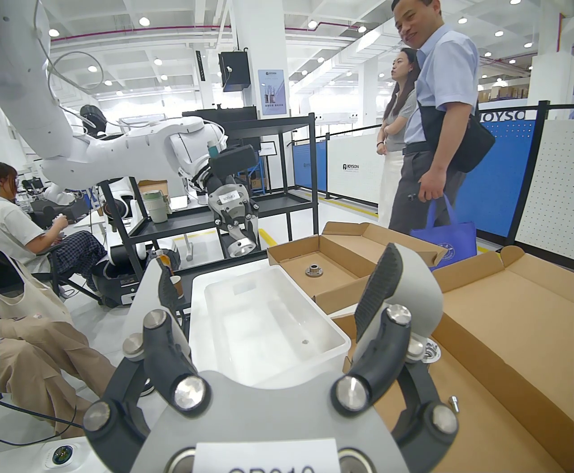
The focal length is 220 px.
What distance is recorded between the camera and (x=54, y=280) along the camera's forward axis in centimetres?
110.9

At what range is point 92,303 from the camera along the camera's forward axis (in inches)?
62.31

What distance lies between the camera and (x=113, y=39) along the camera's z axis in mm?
2815

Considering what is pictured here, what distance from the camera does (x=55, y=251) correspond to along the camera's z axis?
115.7 cm

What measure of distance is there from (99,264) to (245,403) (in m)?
1.759

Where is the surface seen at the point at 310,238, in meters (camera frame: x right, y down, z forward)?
(0.118, 0.007, 0.807)

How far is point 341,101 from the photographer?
5251 millimetres

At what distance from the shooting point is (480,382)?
0.305 m

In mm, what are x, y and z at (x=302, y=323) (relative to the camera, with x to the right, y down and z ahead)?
(51, 186, 463)

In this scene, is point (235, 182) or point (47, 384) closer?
point (235, 182)

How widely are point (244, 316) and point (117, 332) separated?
1254 mm

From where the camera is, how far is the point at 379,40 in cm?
317.2

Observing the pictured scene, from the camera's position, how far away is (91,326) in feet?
4.431

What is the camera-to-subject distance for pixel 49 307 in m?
0.983

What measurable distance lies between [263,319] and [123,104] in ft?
20.409

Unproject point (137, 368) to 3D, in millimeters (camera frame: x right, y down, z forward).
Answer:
(-49, 46, 75)

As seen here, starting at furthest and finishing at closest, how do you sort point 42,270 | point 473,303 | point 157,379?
point 42,270, point 473,303, point 157,379

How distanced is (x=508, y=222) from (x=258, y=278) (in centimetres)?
226.4

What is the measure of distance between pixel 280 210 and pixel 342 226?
0.295 meters

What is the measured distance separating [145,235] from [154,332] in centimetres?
86.0

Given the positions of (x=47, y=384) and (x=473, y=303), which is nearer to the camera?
(x=473, y=303)

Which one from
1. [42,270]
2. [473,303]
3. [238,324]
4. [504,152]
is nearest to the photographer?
[473,303]

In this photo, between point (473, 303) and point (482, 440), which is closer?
point (482, 440)
